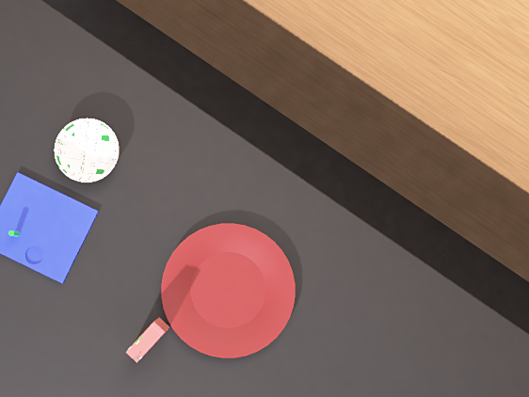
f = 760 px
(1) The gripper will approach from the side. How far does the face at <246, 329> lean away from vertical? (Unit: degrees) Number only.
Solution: 69
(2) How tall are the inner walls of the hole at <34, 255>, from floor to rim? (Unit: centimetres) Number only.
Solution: 0.4
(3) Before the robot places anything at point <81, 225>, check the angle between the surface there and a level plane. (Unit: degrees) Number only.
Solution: 0
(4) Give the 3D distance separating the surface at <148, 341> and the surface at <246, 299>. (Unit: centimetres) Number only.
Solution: 16.6
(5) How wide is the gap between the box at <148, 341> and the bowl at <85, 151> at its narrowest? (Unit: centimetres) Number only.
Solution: 22.2
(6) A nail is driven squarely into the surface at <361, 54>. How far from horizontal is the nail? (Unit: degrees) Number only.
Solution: 0
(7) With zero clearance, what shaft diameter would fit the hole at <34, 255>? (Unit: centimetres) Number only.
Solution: 2.7
